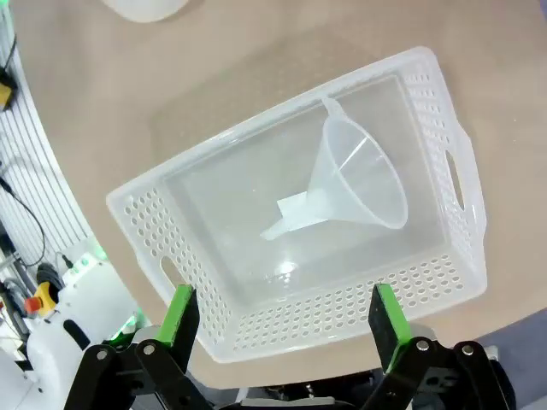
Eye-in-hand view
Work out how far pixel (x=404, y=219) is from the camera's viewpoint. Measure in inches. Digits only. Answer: 11.7
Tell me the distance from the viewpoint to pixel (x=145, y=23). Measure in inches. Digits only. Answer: 10.2
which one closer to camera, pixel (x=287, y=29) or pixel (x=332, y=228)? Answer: pixel (x=287, y=29)
